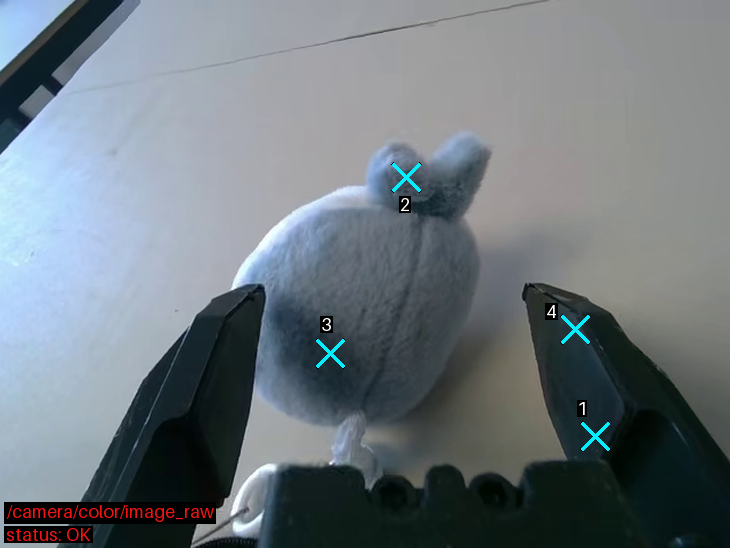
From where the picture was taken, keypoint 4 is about four inches away.
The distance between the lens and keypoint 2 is five inches.
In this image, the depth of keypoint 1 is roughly three inches.
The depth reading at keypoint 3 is five inches.
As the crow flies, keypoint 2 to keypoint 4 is two inches.
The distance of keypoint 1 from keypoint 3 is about three inches.
